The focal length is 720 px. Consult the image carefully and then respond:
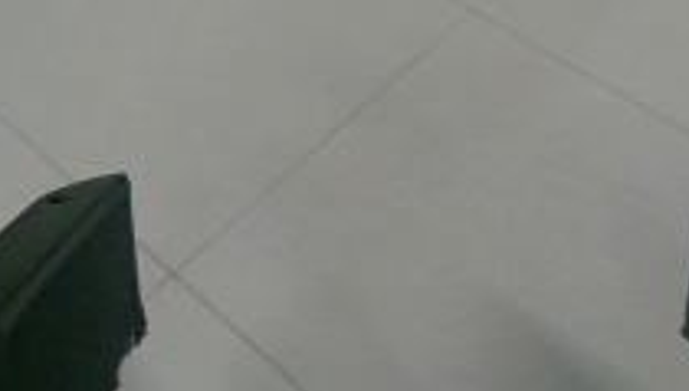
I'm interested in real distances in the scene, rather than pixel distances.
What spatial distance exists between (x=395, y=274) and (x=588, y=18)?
0.271 ft

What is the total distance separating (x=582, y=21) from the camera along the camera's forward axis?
167 millimetres

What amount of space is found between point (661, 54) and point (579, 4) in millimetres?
23

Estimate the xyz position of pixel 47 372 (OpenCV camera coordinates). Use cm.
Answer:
(-3.0, 1.8, 7.2)

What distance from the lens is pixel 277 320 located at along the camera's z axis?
4.94 inches

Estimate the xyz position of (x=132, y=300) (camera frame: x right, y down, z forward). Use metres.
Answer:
(-0.028, 0.014, 0.097)

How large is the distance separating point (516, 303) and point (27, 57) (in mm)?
117

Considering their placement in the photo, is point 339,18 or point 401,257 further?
point 339,18

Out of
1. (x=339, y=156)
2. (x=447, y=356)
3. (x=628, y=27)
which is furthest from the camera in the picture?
(x=628, y=27)

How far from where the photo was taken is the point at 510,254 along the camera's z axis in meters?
0.133

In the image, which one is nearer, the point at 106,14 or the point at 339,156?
the point at 339,156

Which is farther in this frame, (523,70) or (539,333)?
(523,70)

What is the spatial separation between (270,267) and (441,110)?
51mm

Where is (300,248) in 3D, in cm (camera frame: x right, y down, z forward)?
(-0.8, 1.0, 13.3)

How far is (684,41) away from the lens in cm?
16.3

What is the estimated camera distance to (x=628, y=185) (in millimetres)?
142

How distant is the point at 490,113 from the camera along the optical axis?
0.151 meters

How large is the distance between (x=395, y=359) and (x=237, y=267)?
0.033 metres

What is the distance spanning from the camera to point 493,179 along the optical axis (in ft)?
0.466

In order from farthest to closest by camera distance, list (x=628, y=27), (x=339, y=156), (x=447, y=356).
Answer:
(x=628, y=27), (x=339, y=156), (x=447, y=356)

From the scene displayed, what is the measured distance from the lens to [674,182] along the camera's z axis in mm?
142

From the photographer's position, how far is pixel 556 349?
0.123 metres

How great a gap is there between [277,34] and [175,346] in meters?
0.076
